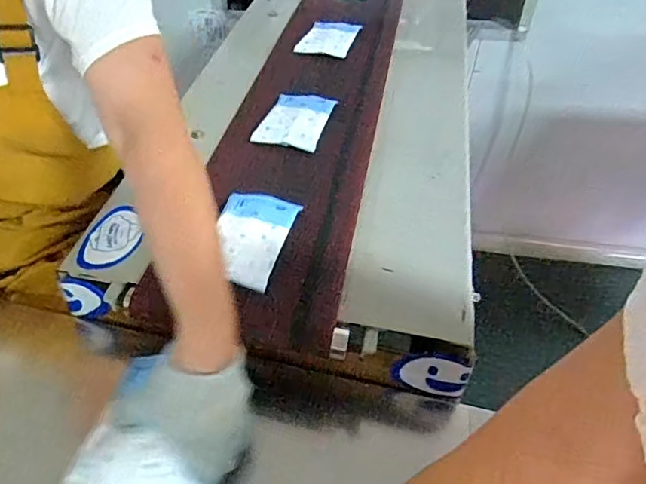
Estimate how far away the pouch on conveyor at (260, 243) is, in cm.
57.7
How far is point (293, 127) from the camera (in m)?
0.745
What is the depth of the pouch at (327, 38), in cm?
94.9
